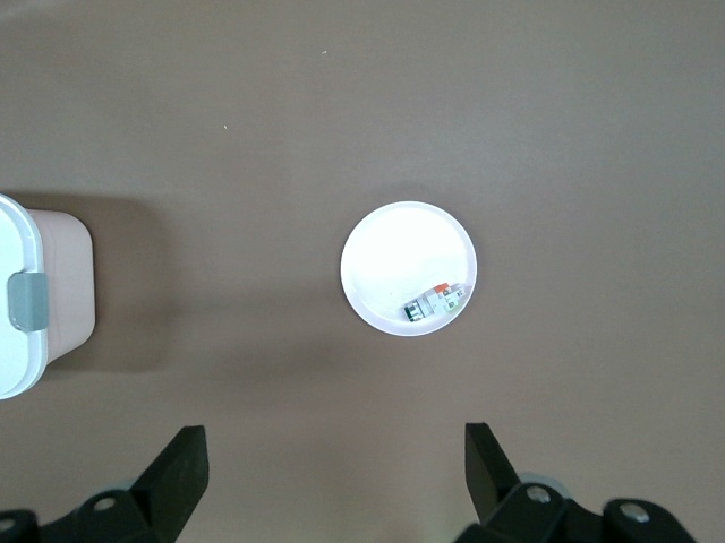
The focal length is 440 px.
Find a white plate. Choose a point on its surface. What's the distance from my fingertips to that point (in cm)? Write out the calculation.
Where the fingertips would meet: pixel (336, 432), depth ≈ 16.4 cm
White plate: pixel (409, 248), depth ≈ 60.6 cm
Forward = object depth - fingertip depth = 60.6 - 16.4 = 44.2 cm
Right of the fingertips ≈ 7.2 cm
Down from the fingertips ≈ -9.4 cm
Straight-line distance = √(forward² + right² + down²) = √(44.2² + 7.2² + (-9.4)²) = 45.8 cm
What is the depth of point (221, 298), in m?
0.632
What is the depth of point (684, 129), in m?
0.575
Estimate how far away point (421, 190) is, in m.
0.600
